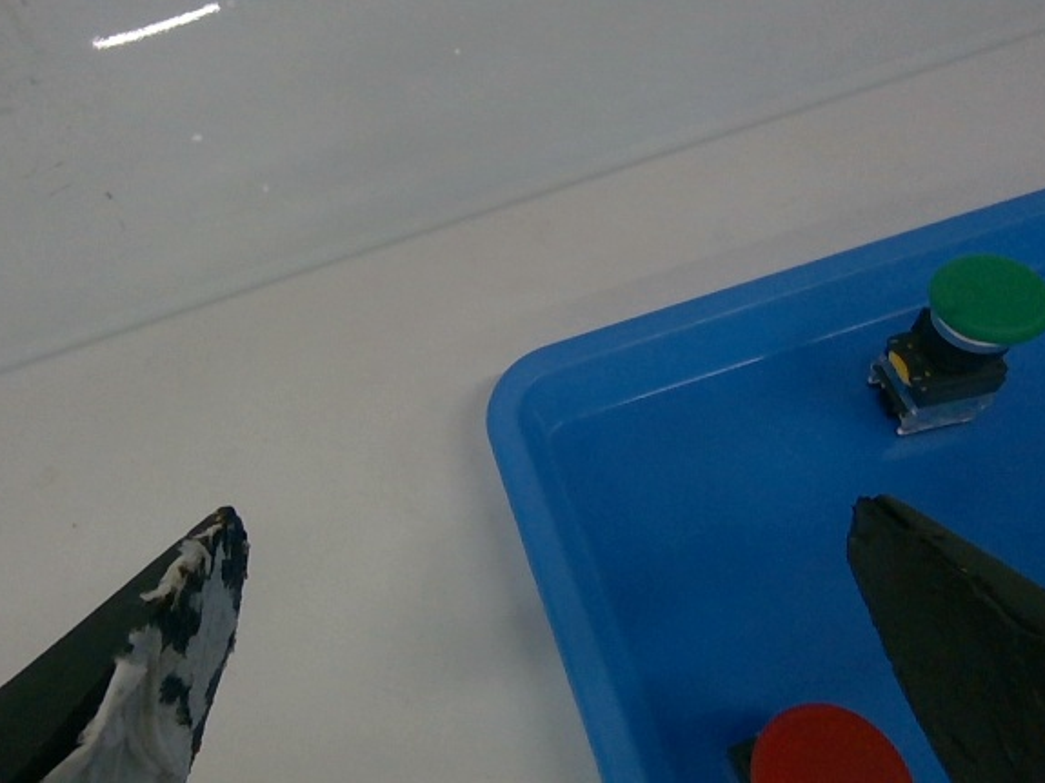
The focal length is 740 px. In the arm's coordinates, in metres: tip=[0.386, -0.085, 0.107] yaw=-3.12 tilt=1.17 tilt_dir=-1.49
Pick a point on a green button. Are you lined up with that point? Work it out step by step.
Green button: at (987, 297)
Spot straight below the gripper: (593, 738)
Error right in the picture ≈ 0.150 m
Error up in the picture ≈ 0.124 m
Picture right, in the arm's axes = (cos(yaw), sin(yaw)) = (cos(-3.12), sin(-3.12)) = (-1.000, -0.022)
Picture up, in the arm's axes = (-sin(yaw), cos(yaw)) = (0.022, -1.000)
Move = error right × picture right + error up × picture up = 0.150 × (-1.000, -0.022) + 0.124 × (0.022, -1.000) = (-0.147, -0.127) m
Goal = tip + move = (0.386, -0.085) + (-0.147, -0.127) = (0.239, -0.212) m
Distance to move = √((-0.147)² + (-0.127)²) = 0.194 m
Lined up (within 0.02 m)? 0.194 ≥ 0.02, so no
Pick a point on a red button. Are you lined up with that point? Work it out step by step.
Red button: at (818, 742)
Spot straight below the gripper: (593, 738)
Error right in the picture ≈ 0.058 m
Error up in the picture ≈ -0.010 m
Picture right, in the arm's axes = (cos(yaw), sin(yaw)) = (cos(-3.12), sin(-3.12)) = (-1.000, -0.022)
Picture up, in the arm's axes = (-sin(yaw), cos(yaw)) = (0.022, -1.000)
Move = error right × picture right + error up × picture up = 0.058 × (-1.000, -0.022) + (-0.010) × (0.022, -1.000) = (-0.058, 0.009) m
Goal = tip + move = (0.386, -0.085) + (-0.058, 0.009) = (0.328, -0.076) m
Distance to move = √((-0.058)² + 0.009²) = 0.059 m
Lined up (within 0.02 m)? 0.059 ≥ 0.02, so no
